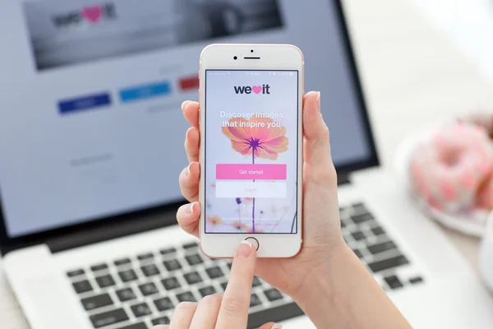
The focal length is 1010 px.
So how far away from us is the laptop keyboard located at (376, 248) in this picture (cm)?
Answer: 83.4
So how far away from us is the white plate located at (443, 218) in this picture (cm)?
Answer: 86.8
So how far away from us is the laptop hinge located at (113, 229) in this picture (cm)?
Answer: 84.5
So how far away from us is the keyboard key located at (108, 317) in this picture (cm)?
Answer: 76.4
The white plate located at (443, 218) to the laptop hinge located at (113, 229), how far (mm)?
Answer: 280
